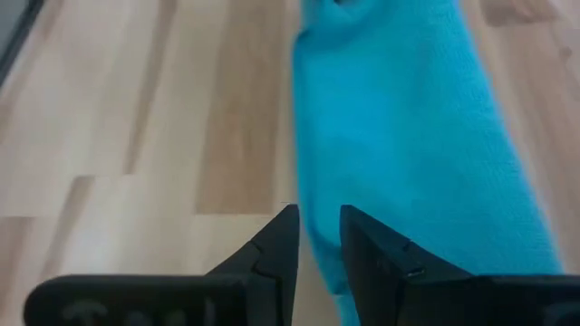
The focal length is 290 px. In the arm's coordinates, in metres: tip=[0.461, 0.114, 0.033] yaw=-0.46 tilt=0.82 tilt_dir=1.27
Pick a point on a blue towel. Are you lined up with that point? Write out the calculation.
Blue towel: pixel (408, 157)
Where the gripper would land if lowered vertically: (325, 238)
Offset right in the picture ≈ 0.043 m
Offset up in the picture ≈ 0.036 m
Picture right, in the arm's axes = (cos(yaw), sin(yaw)) = (cos(-0.46), sin(-0.46)) = (0.896, -0.444)
Picture up, in the arm's axes = (-sin(yaw), cos(yaw)) = (0.444, 0.896)
Move = offset right × picture right + offset up × picture up = 0.043 × (0.896, -0.444) + 0.036 × (0.444, 0.896) = (0.055, 0.013) m
Goal = tip + move = (0.461, 0.114) + (0.055, 0.013) = (0.516, 0.127) m
Distance to move = √(0.055² + 0.013²) = 0.057 m
Lined up (within 0.02 m)? 0.057 ≥ 0.02, so no
